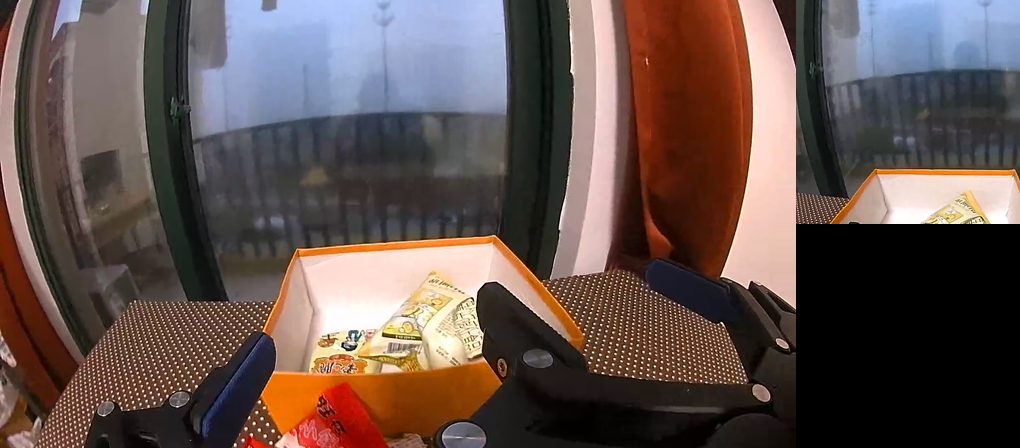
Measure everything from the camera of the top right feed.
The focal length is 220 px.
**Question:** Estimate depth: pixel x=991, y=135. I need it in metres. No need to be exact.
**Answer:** Looks like 0.60 m.

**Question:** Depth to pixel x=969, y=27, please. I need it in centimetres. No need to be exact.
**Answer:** Pixel x=969, y=27 sits about 56 cm away.

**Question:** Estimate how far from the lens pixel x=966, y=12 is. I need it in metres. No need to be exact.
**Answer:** I'd say 0.56 m.

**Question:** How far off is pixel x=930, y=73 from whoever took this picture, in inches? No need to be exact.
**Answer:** Roughly 24 in from the viewpoint.

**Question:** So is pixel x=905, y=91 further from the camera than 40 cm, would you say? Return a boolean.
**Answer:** True

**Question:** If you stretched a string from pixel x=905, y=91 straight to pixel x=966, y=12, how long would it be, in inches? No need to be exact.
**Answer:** ~11 in

